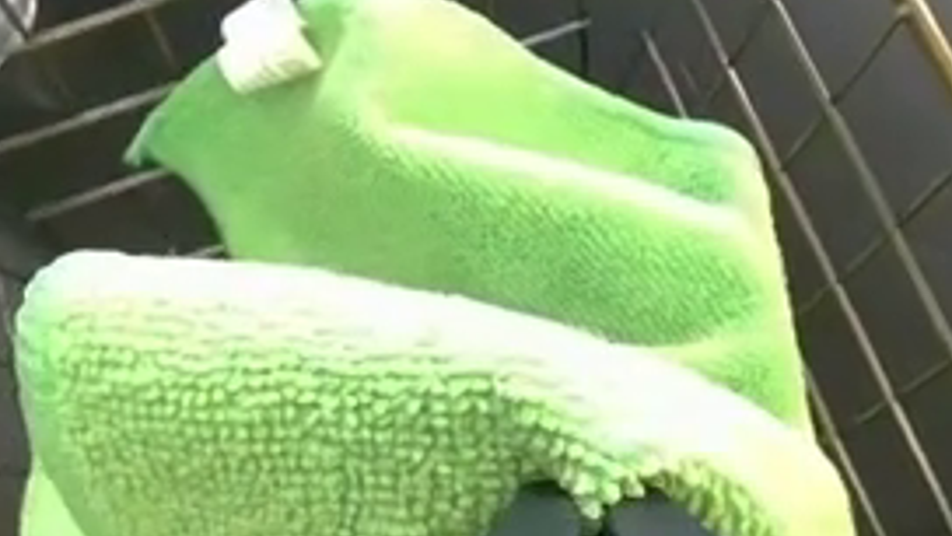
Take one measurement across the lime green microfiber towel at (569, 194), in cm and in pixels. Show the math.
Actual size ≈ 13.0 cm
Endpoints: (186, 81), (777, 256)
Size in the image = √((777 - 186)² + (256 - 81)²) = 616 px
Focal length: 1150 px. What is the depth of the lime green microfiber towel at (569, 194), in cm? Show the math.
Depth = focal length · actual size / size in the image = 1150 · 13.0 / 616 = 24.3 cm
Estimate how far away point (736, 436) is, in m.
0.107
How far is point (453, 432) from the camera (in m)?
0.109
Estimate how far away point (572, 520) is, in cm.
9.6
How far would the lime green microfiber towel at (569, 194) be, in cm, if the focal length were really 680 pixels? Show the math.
Depth = focal length · actual size / size in the image = 680 · 13.0 / 616 = 14.4 cm
